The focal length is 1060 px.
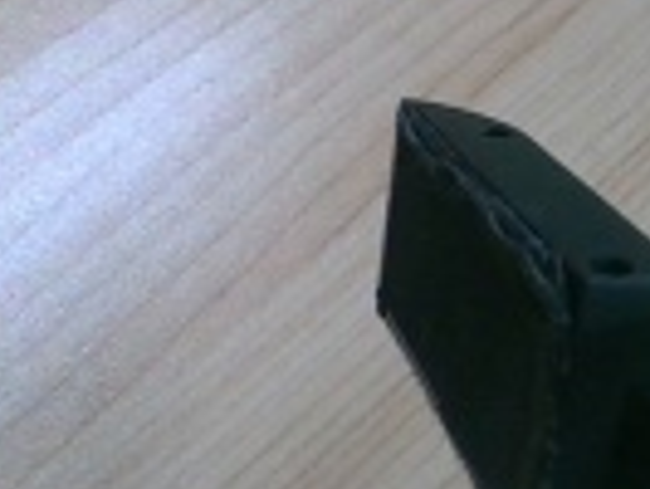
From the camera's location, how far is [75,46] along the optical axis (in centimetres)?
17.0

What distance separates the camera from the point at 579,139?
206 millimetres

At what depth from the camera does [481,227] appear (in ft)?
0.304

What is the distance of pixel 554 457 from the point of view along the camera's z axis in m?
0.085

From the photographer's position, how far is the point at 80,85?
0.548 ft

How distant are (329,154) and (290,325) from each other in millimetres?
33

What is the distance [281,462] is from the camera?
15.5cm

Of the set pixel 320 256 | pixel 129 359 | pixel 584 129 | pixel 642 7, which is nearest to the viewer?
pixel 129 359

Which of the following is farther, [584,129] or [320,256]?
[584,129]

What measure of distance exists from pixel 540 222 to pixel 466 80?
0.118 meters

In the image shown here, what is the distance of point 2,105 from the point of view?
16.0 cm

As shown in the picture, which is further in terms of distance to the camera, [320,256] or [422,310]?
[320,256]

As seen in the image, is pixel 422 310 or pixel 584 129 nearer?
pixel 422 310

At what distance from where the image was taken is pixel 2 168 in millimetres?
155

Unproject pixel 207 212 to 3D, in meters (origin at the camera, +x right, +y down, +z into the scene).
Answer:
(-0.019, -0.005, 0.167)

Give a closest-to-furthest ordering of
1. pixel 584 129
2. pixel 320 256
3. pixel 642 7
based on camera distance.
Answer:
pixel 320 256 → pixel 584 129 → pixel 642 7

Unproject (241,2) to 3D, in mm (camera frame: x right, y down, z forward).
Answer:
(-15, -43, 188)

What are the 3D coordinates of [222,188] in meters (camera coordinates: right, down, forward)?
(-0.017, -0.009, 0.170)

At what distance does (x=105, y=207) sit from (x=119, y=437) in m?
0.036

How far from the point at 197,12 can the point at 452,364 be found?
0.103 metres

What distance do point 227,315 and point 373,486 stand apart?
0.032 metres

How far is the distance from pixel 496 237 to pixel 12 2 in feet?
0.356

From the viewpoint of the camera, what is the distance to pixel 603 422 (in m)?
0.084
